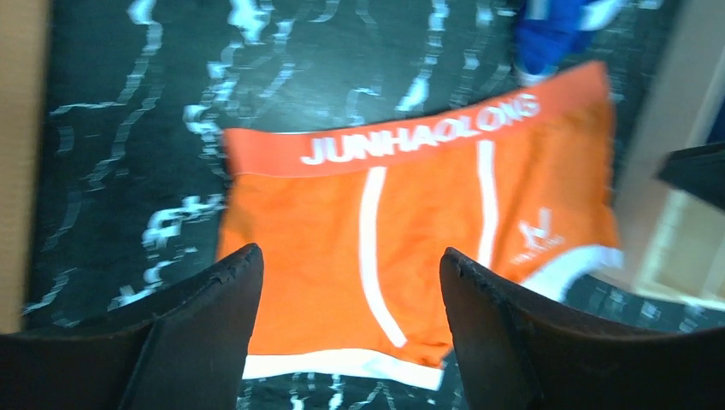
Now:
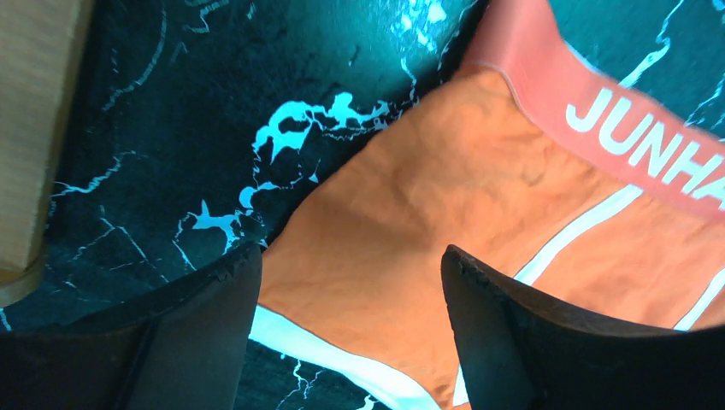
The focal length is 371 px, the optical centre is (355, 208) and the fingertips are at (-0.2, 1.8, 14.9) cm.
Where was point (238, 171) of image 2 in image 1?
[141, 261]
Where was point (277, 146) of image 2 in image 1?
[162, 238]
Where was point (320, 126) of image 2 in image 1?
[182, 219]
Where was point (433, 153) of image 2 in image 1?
[252, 224]
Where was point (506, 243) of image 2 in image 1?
[338, 239]
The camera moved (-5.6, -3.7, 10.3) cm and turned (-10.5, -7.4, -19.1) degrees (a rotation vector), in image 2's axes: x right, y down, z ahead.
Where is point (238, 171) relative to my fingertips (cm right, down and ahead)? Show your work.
In image 1: (141, 261)
Lens distortion: small
Corrected for the turn = (141, 261) rotated by (10.5, 7.4, 19.1) degrees = (205, 131)
Shift in y = 131 - 171 = -40 px
Pixels from centre = 131 - 208 = -77 px
Depth = (focal length × move down - pixels from centre × move ahead) / shift = (371 × (-3.7) - (-77) × 10.3) / (-40) = (-1372.7 - (-793.1)) / (-40) = -579.6 / (-40) = 14.5 cm
Right of the camera = (x - centre x) × depth / focal length = (238 - 355) × 14.5 / 371 = -4.6 cm
Down from the camera = (y - centre y) × depth / focal length = (171 - 208) × 14.5 / 371 = -1.4 cm
Offset = (right, down, depth) - fingertips = (-4.6, -1.4, 14.5) - (-0.2, 1.8, 14.9) = (-4.4, -3.2, -0.4) cm
Between the fingers? no
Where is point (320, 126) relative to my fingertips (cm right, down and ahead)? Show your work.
In image 1: (182, 219)
Lens distortion: small
Corrected for the turn = (182, 219) rotated by (10.5, 7.4, 19.1) degrees = (250, 104)
Shift in x = 250 - 320 = -70 px
Pixels from centre = 250 - 355 = -105 px
Depth = (focal length × move right - pixels from centre × move ahead) / shift = (371 × (-5.6) - (-105) × 10.3) / (-70) = (-2077.6 - (-1081.5)) / (-70) = -996.1 / (-70) = 14.2 cm
Right of the camera = (x - centre x) × depth / focal length = (320 - 355) × 14.2 / 371 = -1.3 cm
Down from the camera = (y - centre y) × depth / focal length = (126 - 208) × 14.2 / 371 = -3.1 cm
Offset = (right, down, depth) - fingertips = (-1.3, -3.1, 14.2) - (-0.2, 1.8, 14.9) = (-1.1, -4.9, -0.7) cm
Between the fingers? no
